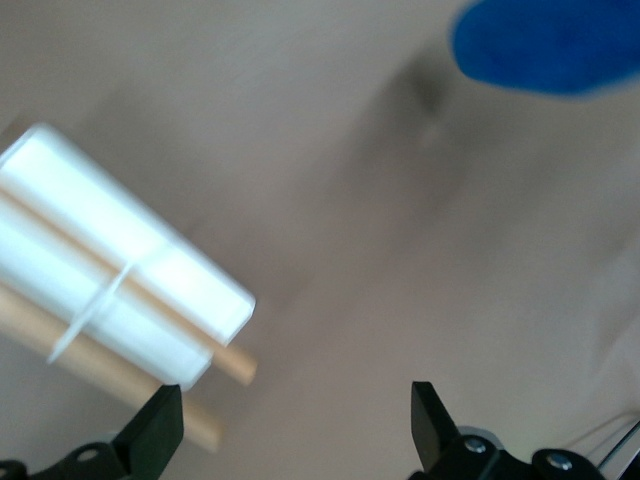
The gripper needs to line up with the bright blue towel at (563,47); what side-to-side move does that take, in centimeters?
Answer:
18.2 centimeters right
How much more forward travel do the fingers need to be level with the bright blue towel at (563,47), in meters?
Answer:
approximately 0.128 meters
